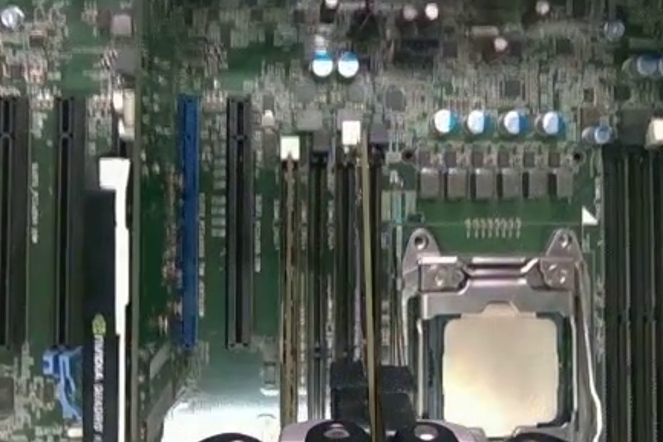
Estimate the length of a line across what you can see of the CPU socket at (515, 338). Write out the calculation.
Actual size ≈ 7.0 cm
Endpoints: (408, 338), (590, 338)
Size in the image = 590 - 408 = 182 px
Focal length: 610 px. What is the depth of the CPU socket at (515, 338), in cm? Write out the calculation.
Depth = focal length · actual size / size in the image = 610 · 7.0 / 182 = 23.5 cm
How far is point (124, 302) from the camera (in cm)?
15.4
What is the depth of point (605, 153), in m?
0.234
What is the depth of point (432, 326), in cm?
22.5
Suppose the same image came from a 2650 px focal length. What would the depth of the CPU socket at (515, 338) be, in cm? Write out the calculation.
Depth = focal length · actual size / size in the image = 2650 · 7.0 / 182 = 101.9 cm
